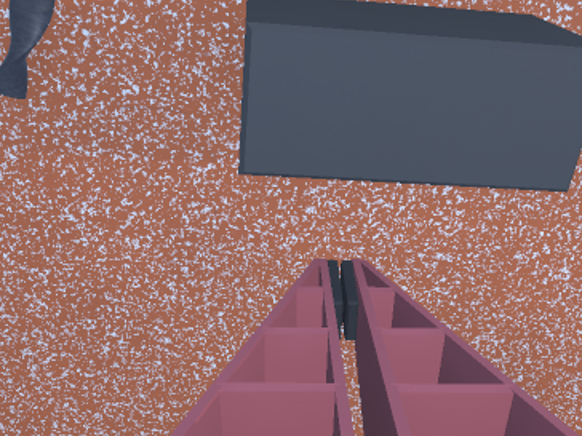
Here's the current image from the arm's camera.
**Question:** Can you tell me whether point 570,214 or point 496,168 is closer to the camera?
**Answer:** Of point 496,168 and point 570,214, the one nearer the lens is point 496,168.

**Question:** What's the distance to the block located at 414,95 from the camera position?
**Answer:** Relative to the camera, the block located at 414,95 sits at a depth of 129 mm.

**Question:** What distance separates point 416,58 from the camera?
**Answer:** Point 416,58 sits 126 mm from the camera.

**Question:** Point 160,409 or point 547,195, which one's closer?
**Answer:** Of point 160,409 and point 547,195, the one nearer the lens is point 547,195.

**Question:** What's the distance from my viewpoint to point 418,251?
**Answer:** Looking through the camera, point 418,251 is about 202 mm away.

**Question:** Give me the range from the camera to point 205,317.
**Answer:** The distance between the lens and point 205,317 is 210 mm.

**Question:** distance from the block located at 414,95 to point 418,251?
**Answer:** The distance separating the block located at 414,95 and point 418,251 is roughly 83 mm.

